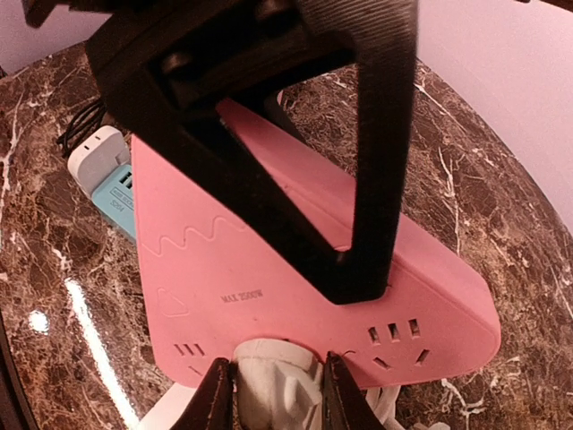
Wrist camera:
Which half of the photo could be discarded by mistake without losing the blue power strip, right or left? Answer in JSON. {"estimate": "right"}
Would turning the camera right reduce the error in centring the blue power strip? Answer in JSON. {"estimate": "no"}
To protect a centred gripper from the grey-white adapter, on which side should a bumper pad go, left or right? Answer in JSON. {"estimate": "left"}
